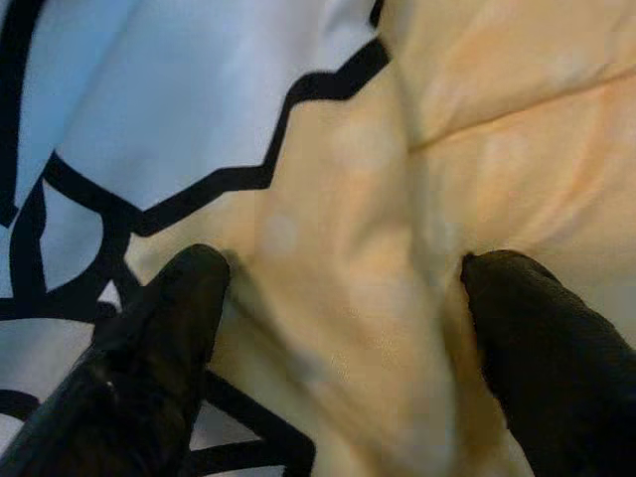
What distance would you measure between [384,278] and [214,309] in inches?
1.44

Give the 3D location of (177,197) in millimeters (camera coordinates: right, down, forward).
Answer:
(-34, -10, 101)

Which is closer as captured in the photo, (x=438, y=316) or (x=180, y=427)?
(x=180, y=427)

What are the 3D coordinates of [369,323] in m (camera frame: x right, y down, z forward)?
(0.012, 0.019, 0.087)

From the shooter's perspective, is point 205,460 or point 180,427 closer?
point 180,427

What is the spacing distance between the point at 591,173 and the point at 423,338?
5.6cm

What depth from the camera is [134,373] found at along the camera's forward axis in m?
0.061

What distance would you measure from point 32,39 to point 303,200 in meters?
0.074

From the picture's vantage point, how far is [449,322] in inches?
3.68

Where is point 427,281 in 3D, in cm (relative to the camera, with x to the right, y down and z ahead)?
(2.6, 1.1, 9.4)

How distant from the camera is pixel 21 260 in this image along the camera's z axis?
0.335 ft

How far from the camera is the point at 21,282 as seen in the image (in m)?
0.103

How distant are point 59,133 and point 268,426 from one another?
8.8 centimetres

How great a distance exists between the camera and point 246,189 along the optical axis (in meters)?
0.098

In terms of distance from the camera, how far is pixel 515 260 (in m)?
0.088

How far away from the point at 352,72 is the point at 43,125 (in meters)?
0.076

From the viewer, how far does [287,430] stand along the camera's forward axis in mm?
96

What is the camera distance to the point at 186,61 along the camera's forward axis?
0.096 metres

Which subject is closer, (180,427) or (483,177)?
(180,427)

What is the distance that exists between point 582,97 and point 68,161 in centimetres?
12.5

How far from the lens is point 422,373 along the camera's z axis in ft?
0.284
